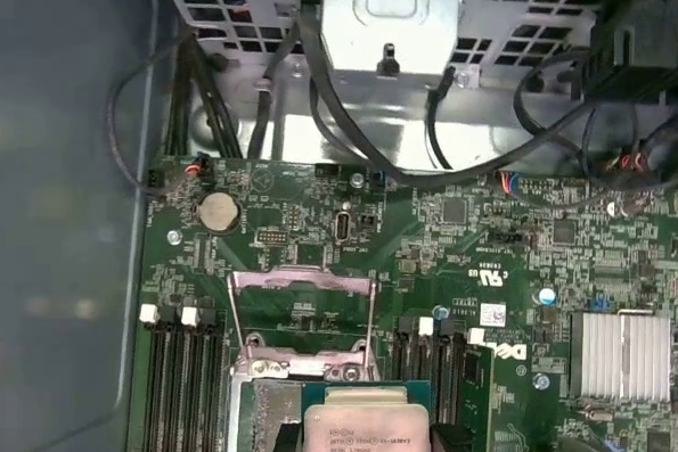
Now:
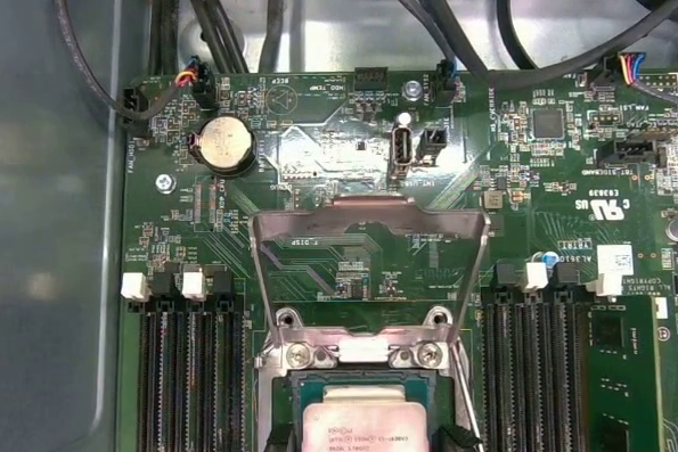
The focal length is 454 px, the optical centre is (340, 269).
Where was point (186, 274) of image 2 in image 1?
[185, 308]
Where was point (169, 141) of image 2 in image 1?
[178, 205]
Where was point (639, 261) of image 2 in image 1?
[510, 317]
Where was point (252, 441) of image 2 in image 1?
[225, 424]
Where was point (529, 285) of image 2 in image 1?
[420, 332]
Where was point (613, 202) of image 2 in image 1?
[496, 272]
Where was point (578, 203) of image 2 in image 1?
[470, 271]
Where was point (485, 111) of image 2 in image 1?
[410, 198]
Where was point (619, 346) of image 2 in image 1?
[475, 379]
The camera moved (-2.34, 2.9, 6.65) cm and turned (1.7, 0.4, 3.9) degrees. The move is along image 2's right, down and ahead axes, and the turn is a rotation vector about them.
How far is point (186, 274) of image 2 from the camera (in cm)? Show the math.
Same point in image 1: (185, 308)
Lens distortion: small
With the camera's turn undone = (185, 308) rotated by (-1.7, -0.4, -3.9) degrees = (184, 332)
Parallax in y = 332 - 274 = 58 px
Pixels from centre = 332 - 269 = 63 px
Depth = (focal length · move down - pixels from centre · move ahead) / parallax = (454 · 2.9 - 63 · 6.65) / 58 = (1316.6 - 418.95) / 58 = 897.65 / 58 = 15.5 cm
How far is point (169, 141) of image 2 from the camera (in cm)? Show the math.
Same point in image 1: (178, 205)
Lens distortion: small
With the camera's turn undone = (178, 205) rotated by (-1.7, -0.4, -3.9) degrees = (171, 230)
Parallax in y = 230 - 141 = 89 px
Pixels from centre = 230 - 269 = -39 px
Depth = (focal length · move down - pixels from centre · move ahead) / parallax = (454 · 2.9 - (-39) · 6.65) / 89 = (1316.6 - (-259.35)) / 89 = 1575.95 / 89 = 17.7 cm
